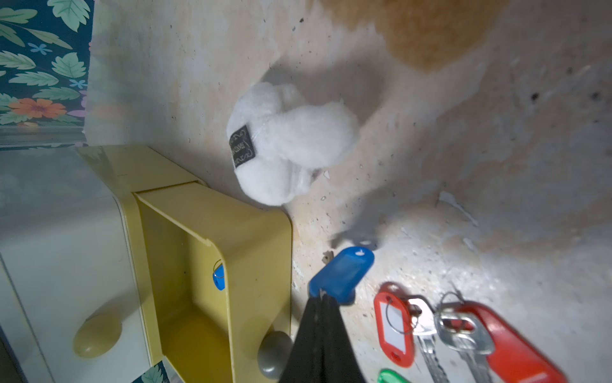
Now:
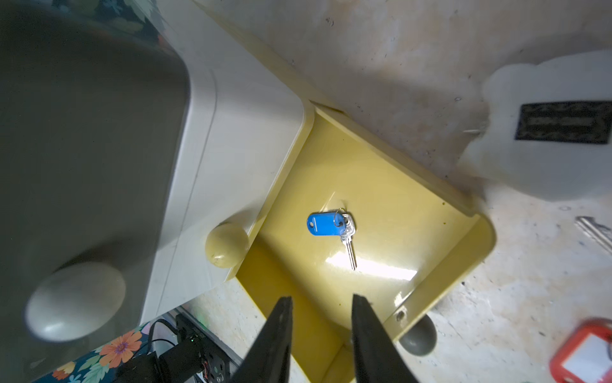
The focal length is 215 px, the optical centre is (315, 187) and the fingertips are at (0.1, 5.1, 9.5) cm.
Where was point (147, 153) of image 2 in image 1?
out of view
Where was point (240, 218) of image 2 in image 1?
[112, 306]
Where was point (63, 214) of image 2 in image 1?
out of view
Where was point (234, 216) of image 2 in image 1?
[103, 307]
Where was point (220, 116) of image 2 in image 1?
[9, 250]
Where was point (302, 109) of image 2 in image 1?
[117, 204]
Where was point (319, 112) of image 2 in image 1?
[140, 199]
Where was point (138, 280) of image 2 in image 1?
out of view
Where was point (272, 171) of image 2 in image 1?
[120, 259]
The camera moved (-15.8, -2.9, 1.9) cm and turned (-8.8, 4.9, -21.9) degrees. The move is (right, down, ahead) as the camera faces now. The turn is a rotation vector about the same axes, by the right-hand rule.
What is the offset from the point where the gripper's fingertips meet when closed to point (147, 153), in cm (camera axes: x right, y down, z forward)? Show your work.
Same point in image 1: out of view, so can't triangulate
Estimated depth ~ 8.7 cm
Right of the camera = (x - centre x) * depth / focal length = (147 - 315) * 8.7 / 215 = -6.8 cm
Down from the camera = (y - centre y) * depth / focal length = (153 - 187) * 8.7 / 215 = -1.4 cm
Offset = (right, down, depth) - fingertips = (-6.8, -1.4, 8.7) - (0.1, 5.1, 9.5) = (-6.9, -6.5, -0.8) cm
Between the fingers? no
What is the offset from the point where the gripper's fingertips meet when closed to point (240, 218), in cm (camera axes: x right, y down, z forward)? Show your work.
Same point in image 1: (112, 306)
Lens distortion: small
Corrected for the turn = (112, 306) rotated by (8.8, -4.9, 21.9) degrees = (59, 186)
Shift in x = 59 - 240 = -181 px
Pixels from centre = 59 - 315 = -256 px
Depth = (focal length * move right - pixels from centre * move ahead) / shift = (215 * (-15.8) - (-256) * 1.9) / (-181) = (-3397 - (-486.4)) / (-181) = -2910.6 / (-181) = 16.1 cm
Right of the camera = (x - centre x) * depth / focal length = (240 - 315) * 16.1 / 215 = -5.6 cm
Down from the camera = (y - centre y) * depth / focal length = (218 - 187) * 16.1 / 215 = 2.3 cm
Offset = (right, down, depth) - fingertips = (-5.6, 2.3, 16.1) - (0.1, 5.1, 9.5) = (-5.7, -2.8, 6.6) cm
Between the fingers? no
